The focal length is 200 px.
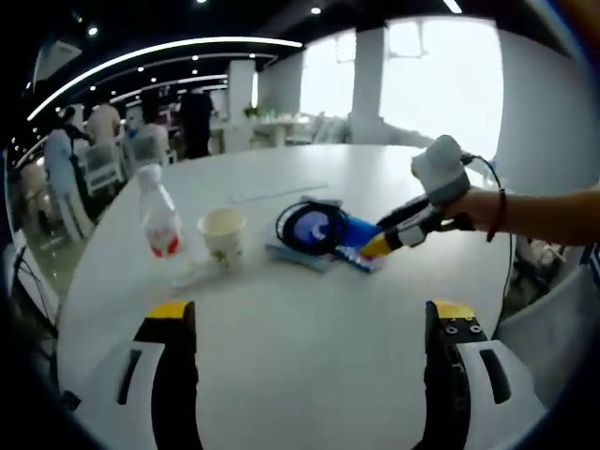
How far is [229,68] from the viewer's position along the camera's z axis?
13.393 feet

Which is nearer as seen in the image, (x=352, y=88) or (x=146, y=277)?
(x=146, y=277)

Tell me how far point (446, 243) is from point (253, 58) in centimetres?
629.5

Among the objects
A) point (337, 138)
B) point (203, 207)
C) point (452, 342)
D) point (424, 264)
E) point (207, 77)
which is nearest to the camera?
point (452, 342)

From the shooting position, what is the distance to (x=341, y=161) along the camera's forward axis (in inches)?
34.38

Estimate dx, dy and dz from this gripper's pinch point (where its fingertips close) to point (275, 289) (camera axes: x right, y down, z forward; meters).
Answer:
(-0.043, 0.045, 0.136)

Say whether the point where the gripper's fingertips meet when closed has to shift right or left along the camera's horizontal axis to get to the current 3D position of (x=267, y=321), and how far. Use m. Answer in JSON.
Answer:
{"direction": "left", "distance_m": 0.046}

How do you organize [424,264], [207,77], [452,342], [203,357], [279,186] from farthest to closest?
1. [207,77]
2. [279,186]
3. [424,264]
4. [203,357]
5. [452,342]

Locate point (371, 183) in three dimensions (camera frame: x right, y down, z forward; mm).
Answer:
(218, -126, 651)

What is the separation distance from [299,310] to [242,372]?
0.107 meters

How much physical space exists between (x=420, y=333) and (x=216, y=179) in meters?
0.676

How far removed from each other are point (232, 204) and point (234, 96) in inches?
220.49

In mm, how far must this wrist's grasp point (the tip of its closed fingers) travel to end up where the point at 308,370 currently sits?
114

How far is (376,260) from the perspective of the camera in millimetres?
307

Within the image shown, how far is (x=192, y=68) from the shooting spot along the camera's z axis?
149.26 inches

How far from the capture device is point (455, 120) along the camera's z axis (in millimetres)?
1592

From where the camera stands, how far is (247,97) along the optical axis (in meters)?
4.692

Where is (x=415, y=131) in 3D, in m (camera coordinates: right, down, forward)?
(1.369, -1.121, 2.087)

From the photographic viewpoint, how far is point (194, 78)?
4.190 metres

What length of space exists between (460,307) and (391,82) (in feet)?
9.972

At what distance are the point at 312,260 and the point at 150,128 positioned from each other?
7.745 ft

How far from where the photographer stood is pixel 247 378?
14.9 centimetres

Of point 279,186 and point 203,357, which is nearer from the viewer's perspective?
point 203,357

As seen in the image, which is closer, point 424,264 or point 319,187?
point 424,264

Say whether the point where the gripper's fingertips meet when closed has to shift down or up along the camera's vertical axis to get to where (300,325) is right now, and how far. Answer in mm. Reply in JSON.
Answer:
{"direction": "down", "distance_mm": 75}

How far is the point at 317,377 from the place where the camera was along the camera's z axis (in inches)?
6.20

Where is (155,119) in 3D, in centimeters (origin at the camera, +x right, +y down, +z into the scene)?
(-191.2, -125.6, 169.8)
